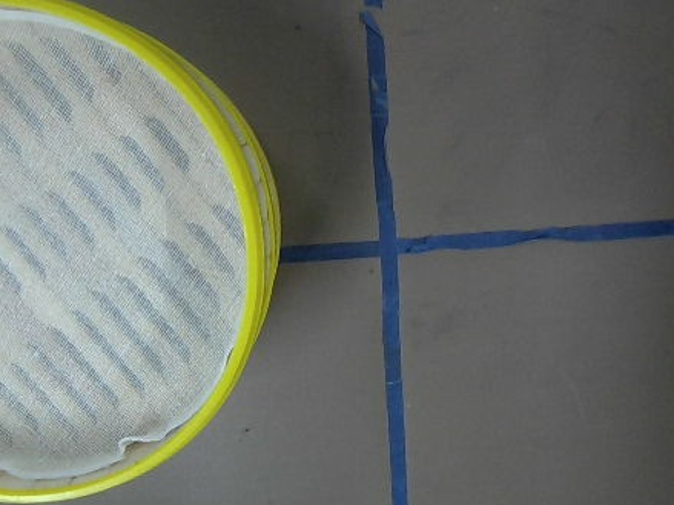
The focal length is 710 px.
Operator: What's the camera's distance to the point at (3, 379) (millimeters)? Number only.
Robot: 339
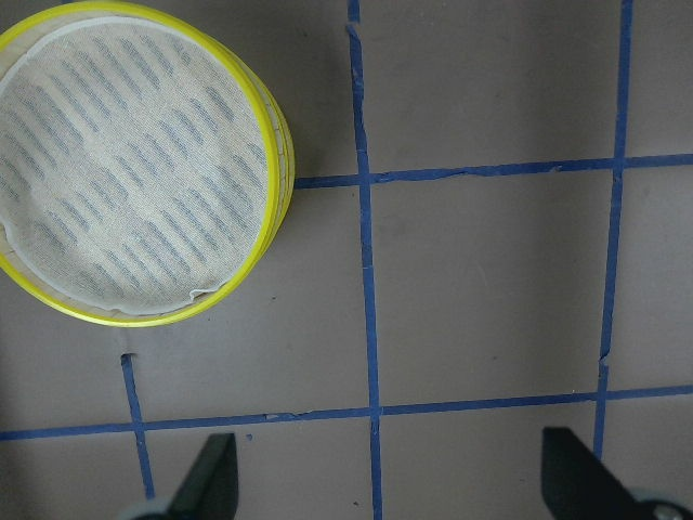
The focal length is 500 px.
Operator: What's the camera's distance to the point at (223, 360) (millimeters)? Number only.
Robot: 506
